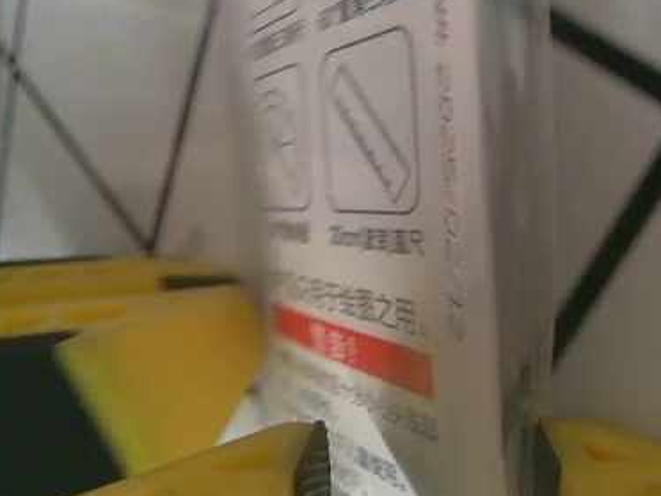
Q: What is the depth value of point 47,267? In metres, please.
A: approx. 0.164 metres
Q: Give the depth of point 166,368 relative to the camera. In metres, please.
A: approx. 0.122 metres
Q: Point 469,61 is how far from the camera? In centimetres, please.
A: approx. 8.2 centimetres
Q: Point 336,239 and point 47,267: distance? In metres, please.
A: approx. 0.083 metres
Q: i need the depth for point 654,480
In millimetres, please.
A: approx. 71 millimetres
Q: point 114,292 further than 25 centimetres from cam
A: nope
